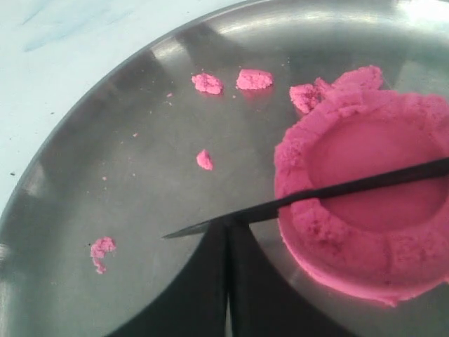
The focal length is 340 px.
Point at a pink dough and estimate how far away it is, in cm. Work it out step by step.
Pixel: (206, 83)
Opposite edges: (192, 80), (223, 86)
Span in the image = sqrt((223 - 192)^2 + (86 - 80)^2) = 32 px
True span ≈ 1.6 cm
Depth = focal length * true span / span in the image = 340 * 1.6 / 32 = 17.0 cm
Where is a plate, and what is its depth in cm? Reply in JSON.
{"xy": [131, 133], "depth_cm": 16.0}
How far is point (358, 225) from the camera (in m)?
0.098
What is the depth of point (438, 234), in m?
0.091
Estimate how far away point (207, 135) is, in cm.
15.6
